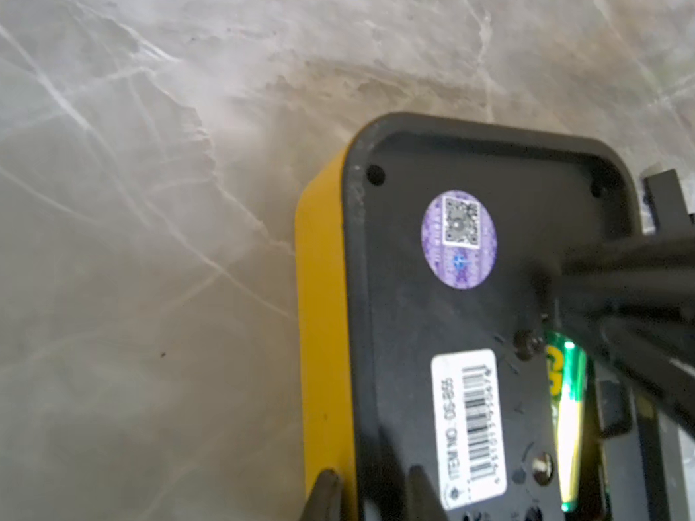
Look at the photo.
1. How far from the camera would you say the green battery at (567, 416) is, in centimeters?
Around 11.9 centimeters.
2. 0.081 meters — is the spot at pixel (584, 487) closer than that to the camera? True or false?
False
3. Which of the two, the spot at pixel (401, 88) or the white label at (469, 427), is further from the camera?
That's the spot at pixel (401, 88).
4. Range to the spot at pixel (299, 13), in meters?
Around 0.141 meters.
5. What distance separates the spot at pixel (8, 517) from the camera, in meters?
The spot at pixel (8, 517) sits about 0.102 meters away.
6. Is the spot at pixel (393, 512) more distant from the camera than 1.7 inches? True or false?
True
